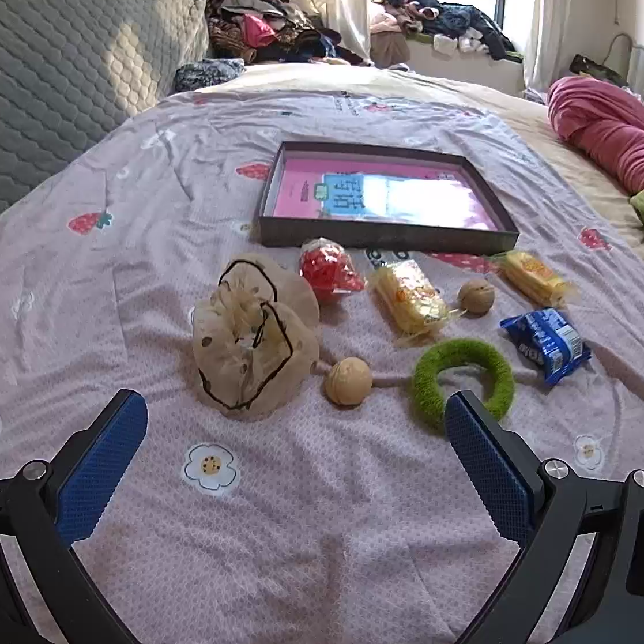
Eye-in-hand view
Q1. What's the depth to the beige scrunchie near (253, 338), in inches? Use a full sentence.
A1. The beige scrunchie near (253, 338) is at a depth of 9.5 inches.

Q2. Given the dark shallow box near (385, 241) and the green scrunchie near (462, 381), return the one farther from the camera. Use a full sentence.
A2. In terms of distance to the camera, between the dark shallow box near (385, 241) and the green scrunchie near (462, 381) the larger belongs to the dark shallow box.

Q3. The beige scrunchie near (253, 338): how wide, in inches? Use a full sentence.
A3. A gripper closing on the beige scrunchie near (253, 338) needs an opening of about 3.6 inches.

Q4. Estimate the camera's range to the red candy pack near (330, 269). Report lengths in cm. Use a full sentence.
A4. From where the picture was taken, the red candy pack near (330, 269) is about 27.7 centimetres away.

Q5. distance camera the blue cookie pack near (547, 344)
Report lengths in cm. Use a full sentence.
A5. The z-distance from the camera to the blue cookie pack near (547, 344) is 23.3 centimetres.

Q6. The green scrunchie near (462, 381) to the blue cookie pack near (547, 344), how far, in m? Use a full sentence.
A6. Measured point to point, the green scrunchie near (462, 381) and the blue cookie pack near (547, 344) are 0.083 metres apart.

